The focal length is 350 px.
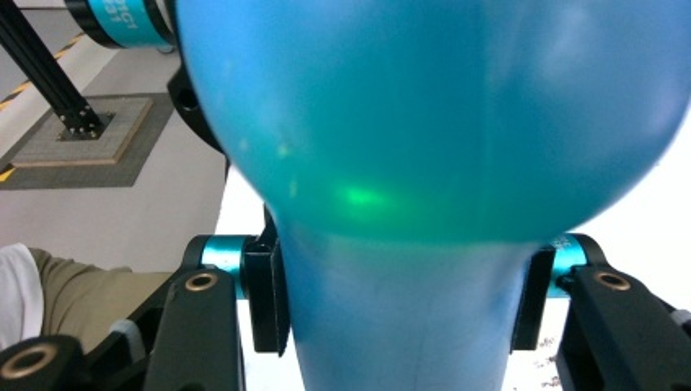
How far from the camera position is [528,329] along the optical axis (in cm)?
8.6

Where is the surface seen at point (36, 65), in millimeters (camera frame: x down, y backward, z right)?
(-362, -974, -852)

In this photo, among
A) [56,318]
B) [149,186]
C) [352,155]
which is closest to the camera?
[352,155]

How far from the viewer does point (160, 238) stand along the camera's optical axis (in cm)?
95.4

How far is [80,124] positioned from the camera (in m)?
1.13

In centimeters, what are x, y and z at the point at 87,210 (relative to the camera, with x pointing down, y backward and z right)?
(4.2, -101.9, -74.6)

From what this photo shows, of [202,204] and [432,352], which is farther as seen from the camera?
[202,204]

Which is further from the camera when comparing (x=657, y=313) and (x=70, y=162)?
(x=70, y=162)

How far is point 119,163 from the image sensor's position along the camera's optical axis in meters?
1.15

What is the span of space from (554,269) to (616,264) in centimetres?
24.1

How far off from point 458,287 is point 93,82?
1.85m

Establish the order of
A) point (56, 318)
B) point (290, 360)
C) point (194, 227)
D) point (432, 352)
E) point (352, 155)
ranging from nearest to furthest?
point (352, 155), point (432, 352), point (290, 360), point (56, 318), point (194, 227)

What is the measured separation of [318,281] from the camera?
0.212ft

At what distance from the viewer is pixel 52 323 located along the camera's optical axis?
0.35 metres

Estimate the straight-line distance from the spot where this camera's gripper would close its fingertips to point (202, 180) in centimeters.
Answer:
108.2

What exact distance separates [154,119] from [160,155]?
216 millimetres

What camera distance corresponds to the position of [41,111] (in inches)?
50.53

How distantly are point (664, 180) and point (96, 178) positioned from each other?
1.32 metres

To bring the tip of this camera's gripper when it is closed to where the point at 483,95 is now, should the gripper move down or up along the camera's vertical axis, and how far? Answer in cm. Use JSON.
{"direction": "up", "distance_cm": 2.0}

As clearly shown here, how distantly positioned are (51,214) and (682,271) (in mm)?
1327

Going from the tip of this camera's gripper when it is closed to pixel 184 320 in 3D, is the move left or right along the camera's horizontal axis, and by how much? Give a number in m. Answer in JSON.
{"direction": "left", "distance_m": 0.036}

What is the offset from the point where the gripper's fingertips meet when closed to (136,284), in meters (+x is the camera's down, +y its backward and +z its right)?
(0.092, -0.287, -0.245)

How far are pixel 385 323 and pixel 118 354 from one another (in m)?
0.05

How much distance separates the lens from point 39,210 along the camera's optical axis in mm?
1022

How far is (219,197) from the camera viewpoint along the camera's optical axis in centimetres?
104.6

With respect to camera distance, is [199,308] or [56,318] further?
[56,318]

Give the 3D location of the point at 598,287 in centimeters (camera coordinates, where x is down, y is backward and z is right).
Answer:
(1.8, -6.8, 4.9)
